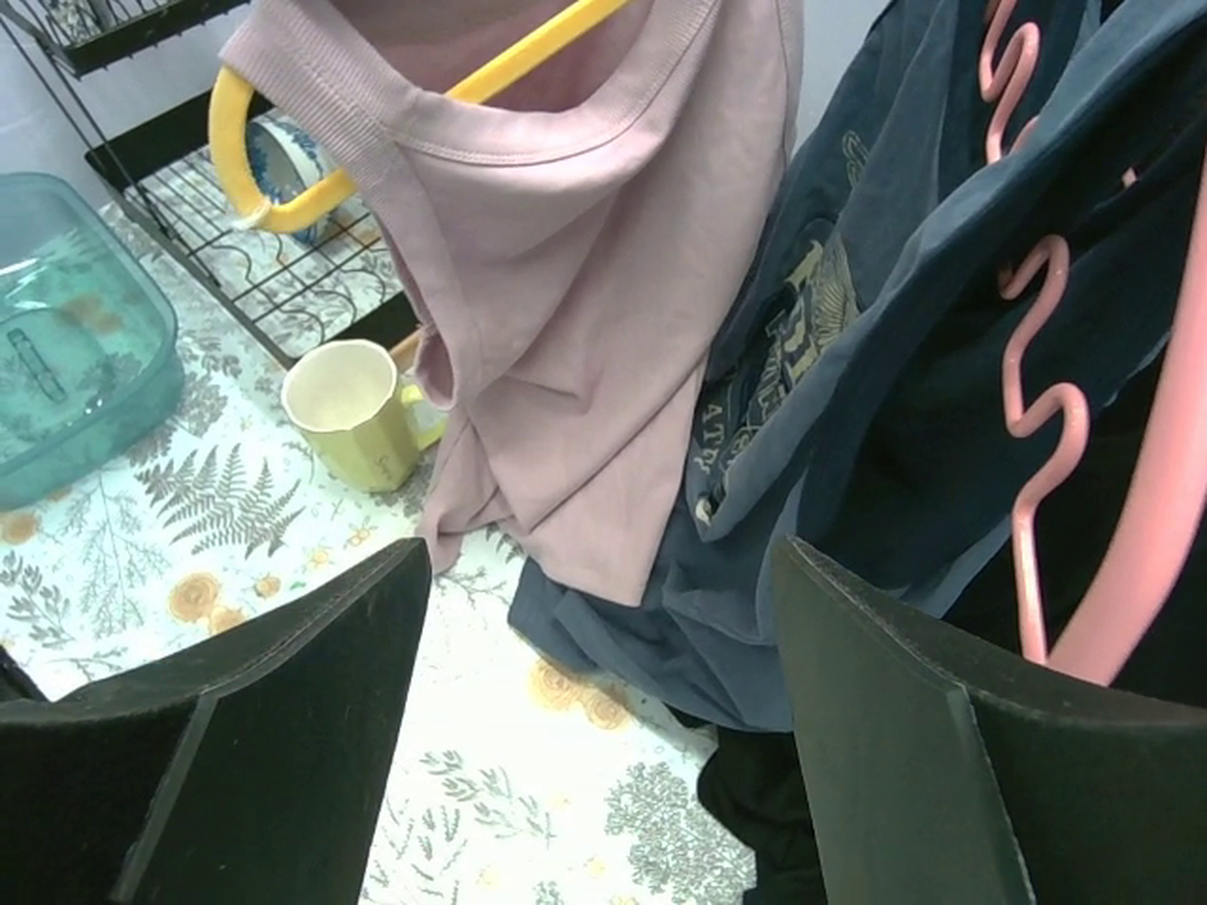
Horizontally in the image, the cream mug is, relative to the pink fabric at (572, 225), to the left.
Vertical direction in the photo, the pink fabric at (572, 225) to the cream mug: down.
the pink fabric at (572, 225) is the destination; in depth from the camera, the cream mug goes closer
